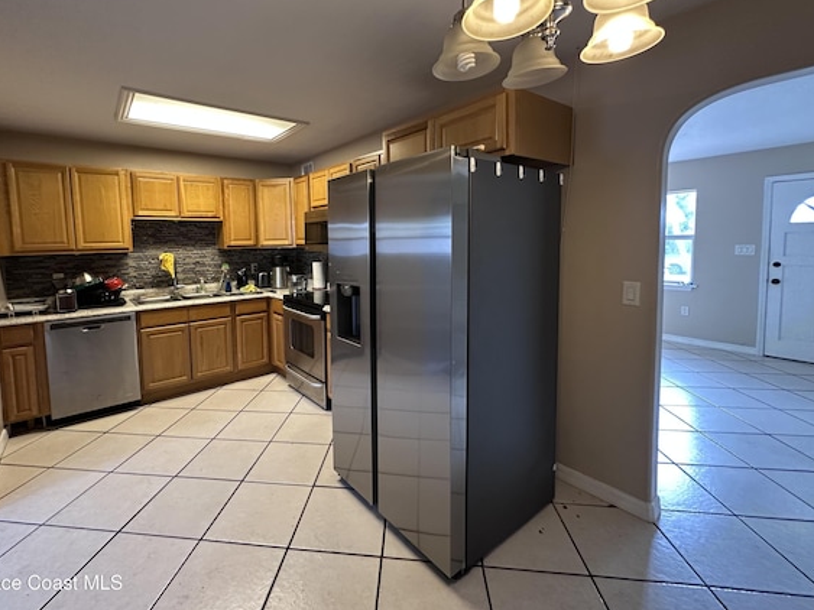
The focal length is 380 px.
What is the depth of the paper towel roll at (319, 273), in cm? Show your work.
Opposite edges: (317, 260), (319, 289)
Real size ≈ 30.2 cm
Size in pixels = sqrt((319 - 317)^2 + (289 - 260)^2) = 29 px
Distance = focal length * real size / size in pixels = 380 * 30.2 / 29 = 395.7 cm
